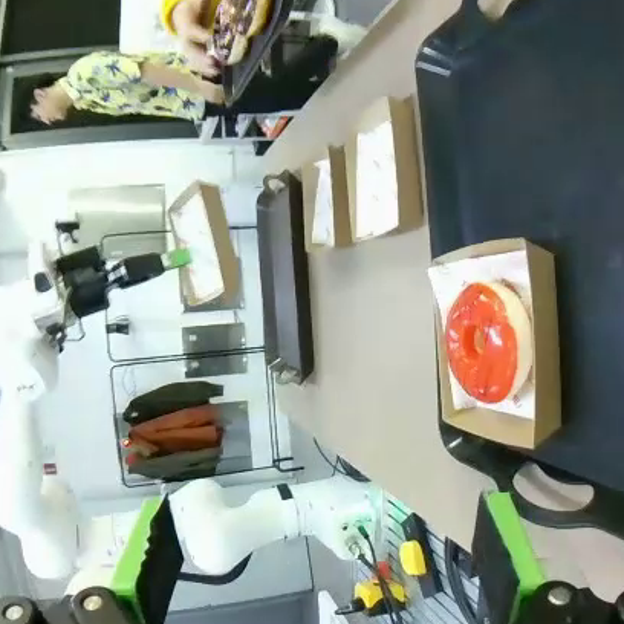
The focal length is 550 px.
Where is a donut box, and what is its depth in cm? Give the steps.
Position in the image: (503, 276)
Opposite edges: (488, 242), (505, 443)
Apparent size = √((505 − 488)² + (443 − 242)²) = 202 px
True size ≈ 14.9 cm
Depth = focal length × true size ÷ apparent size = 550 × 14.9 ÷ 202 = 40.6 cm
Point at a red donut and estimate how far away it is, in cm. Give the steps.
Position in the image: (487, 329)
Opposite edges: (488, 283), (488, 403)
Apparent size = 403 − 283 = 120 px
True size ≈ 9.1 cm
Depth = focal length × true size ÷ apparent size = 550 × 9.1 ÷ 120 = 41.7 cm
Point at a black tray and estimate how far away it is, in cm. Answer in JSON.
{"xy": [562, 135], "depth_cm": 33.8}
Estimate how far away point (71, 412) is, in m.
4.194
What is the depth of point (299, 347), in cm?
97.1
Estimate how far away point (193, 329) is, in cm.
439.4
